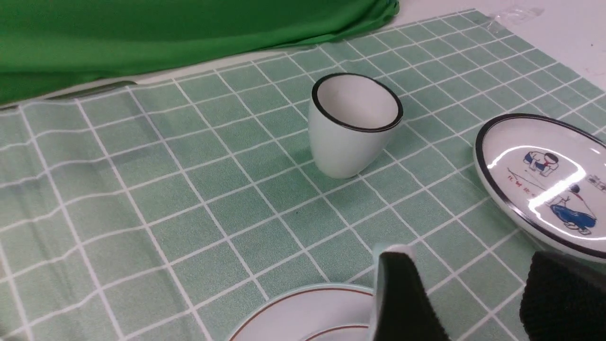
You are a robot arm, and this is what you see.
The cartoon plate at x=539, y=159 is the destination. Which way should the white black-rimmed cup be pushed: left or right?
Right
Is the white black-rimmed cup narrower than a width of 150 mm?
Yes
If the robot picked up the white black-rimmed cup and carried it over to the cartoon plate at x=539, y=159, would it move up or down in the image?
Down
